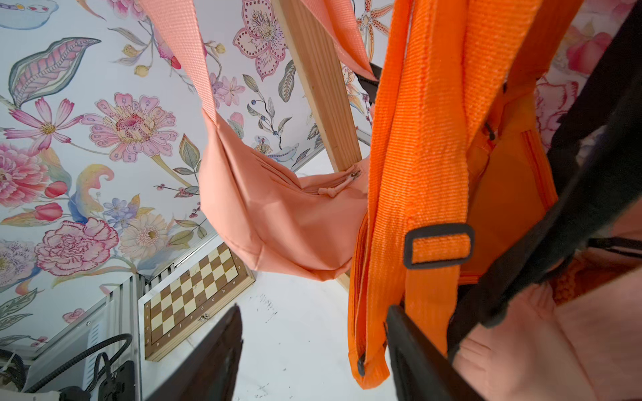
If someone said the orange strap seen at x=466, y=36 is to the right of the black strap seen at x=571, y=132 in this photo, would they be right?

No

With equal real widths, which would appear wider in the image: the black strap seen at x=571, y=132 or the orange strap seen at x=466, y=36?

The orange strap

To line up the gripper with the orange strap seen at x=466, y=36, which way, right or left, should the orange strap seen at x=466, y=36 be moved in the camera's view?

Left

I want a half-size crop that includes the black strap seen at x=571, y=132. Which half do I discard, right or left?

Left

